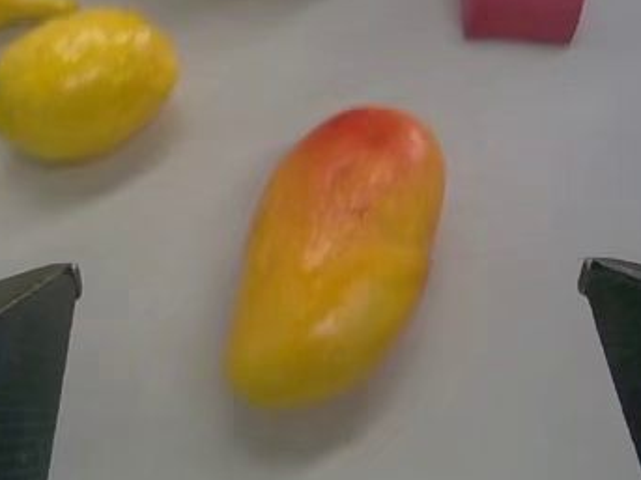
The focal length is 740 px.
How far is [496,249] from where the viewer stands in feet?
0.830

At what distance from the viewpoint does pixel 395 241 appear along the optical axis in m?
0.220

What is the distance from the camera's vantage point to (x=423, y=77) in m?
0.296

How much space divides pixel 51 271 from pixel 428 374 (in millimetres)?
157

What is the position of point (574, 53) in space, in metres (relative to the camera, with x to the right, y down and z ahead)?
(0.102, -0.076, 0.306)

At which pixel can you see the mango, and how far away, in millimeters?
(337, 251), 216 millimeters

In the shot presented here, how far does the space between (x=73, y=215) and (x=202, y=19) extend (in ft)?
0.346

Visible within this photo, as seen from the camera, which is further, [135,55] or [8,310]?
[135,55]

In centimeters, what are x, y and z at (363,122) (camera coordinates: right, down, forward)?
(1.4, -3.8, 24.3)

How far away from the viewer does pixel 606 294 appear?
0.098 m

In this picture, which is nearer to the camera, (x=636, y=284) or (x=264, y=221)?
(x=636, y=284)

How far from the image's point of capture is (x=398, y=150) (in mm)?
232

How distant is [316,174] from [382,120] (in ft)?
0.099

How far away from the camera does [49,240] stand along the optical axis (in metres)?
0.251

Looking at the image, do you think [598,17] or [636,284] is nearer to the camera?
[636,284]

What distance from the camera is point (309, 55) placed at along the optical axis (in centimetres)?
29.9

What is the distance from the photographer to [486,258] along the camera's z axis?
0.251 m

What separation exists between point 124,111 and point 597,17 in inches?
7.83
